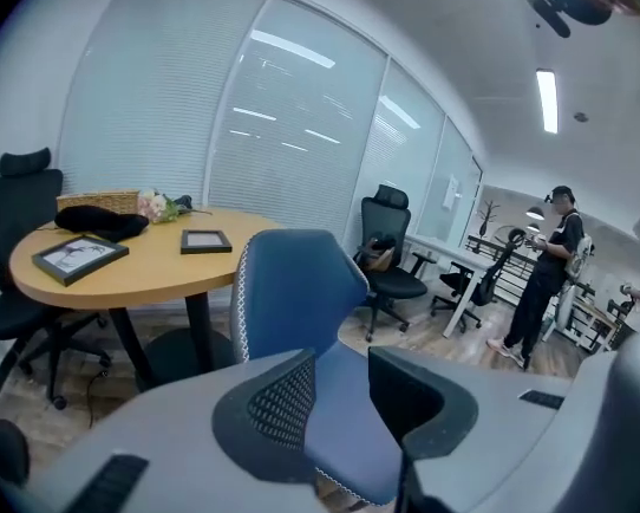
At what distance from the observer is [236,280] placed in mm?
283

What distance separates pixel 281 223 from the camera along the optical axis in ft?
4.095

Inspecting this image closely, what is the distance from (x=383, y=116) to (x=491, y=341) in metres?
2.380

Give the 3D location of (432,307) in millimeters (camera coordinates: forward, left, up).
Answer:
(1812, -1325, -609)

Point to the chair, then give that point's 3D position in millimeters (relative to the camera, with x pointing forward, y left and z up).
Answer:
(315, 341), at (469, 15, -236)

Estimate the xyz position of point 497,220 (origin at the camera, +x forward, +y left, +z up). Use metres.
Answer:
(2.401, -3.319, 0.725)

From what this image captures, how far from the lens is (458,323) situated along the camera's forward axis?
5.064ft

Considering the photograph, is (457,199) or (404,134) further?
(457,199)

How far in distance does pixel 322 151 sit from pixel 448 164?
1911mm

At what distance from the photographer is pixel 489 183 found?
8.381 ft

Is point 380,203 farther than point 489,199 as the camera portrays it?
No

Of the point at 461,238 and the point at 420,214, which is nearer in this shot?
the point at 420,214

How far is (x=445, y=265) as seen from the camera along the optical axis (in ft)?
9.933

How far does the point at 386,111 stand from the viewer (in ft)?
4.103

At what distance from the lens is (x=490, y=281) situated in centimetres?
126.3

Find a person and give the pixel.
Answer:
[544, 274]

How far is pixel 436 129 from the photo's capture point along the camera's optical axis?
158.9cm

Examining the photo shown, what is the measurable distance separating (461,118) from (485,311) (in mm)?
2847

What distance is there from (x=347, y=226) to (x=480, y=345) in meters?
1.726
